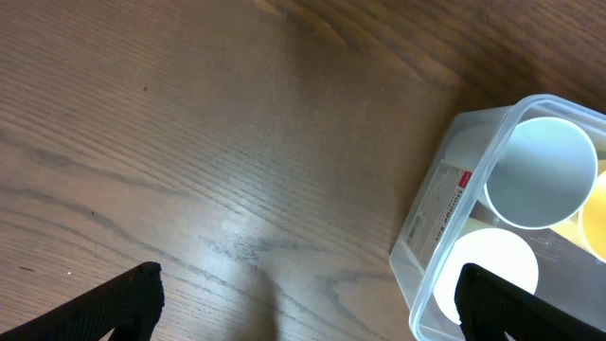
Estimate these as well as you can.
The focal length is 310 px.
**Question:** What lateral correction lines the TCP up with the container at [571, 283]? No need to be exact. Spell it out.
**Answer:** two hundred seventy-seven millimetres right

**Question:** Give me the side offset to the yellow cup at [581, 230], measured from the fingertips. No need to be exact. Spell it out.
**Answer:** one hundred ninety-six millimetres right

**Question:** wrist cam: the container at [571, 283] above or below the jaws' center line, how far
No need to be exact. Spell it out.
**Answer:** one hundred seventy-two millimetres down

